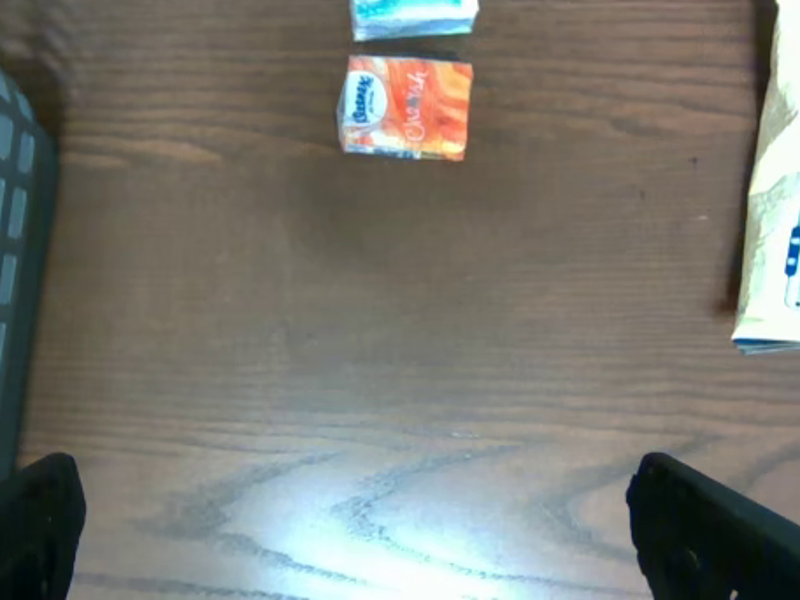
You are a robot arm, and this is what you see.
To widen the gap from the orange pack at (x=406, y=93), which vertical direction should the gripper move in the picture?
Down.
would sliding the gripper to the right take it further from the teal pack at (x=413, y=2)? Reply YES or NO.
NO.
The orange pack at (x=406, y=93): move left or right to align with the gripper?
Left.
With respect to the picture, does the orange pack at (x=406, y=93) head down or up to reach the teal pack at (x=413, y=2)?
Up.
